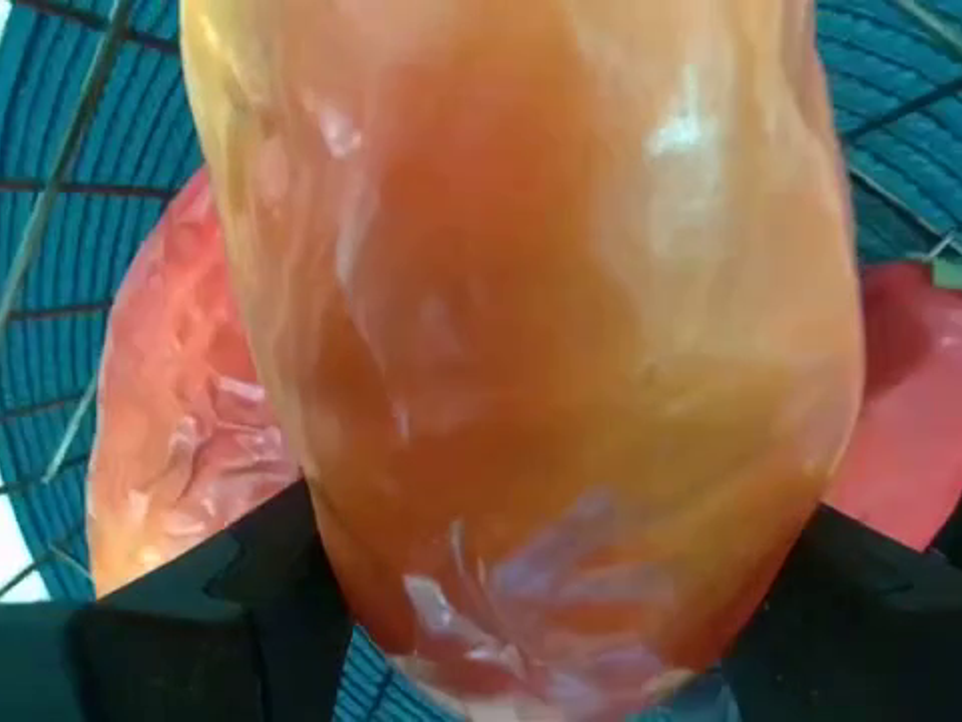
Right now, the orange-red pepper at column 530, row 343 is 2.1 in from the gripper tips.
